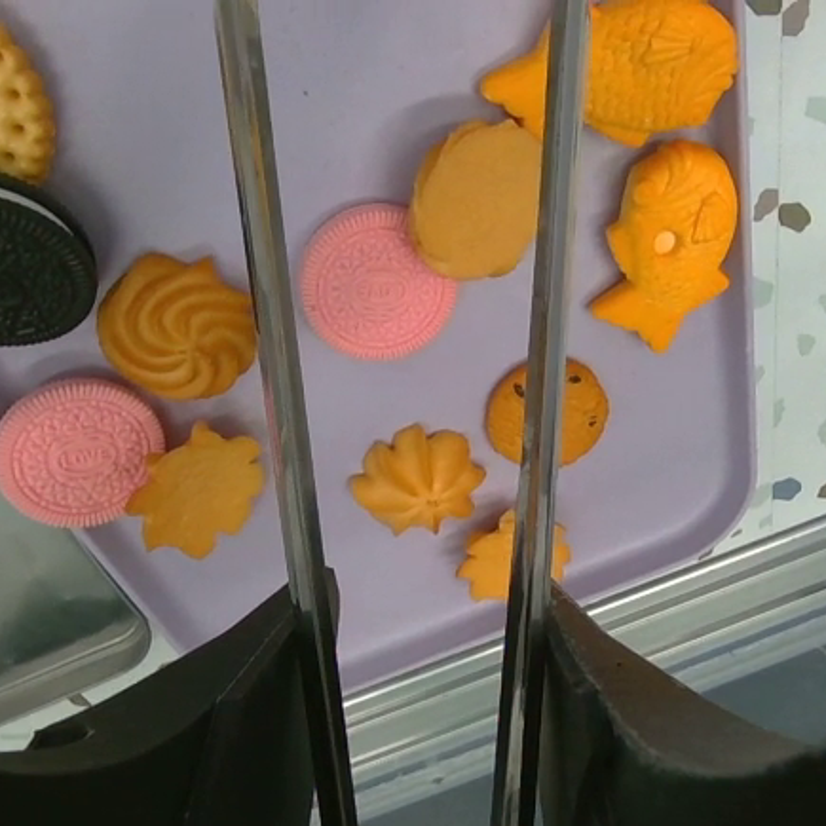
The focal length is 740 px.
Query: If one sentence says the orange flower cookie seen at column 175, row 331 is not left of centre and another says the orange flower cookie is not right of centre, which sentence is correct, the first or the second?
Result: the second
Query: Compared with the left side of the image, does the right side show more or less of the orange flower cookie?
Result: less
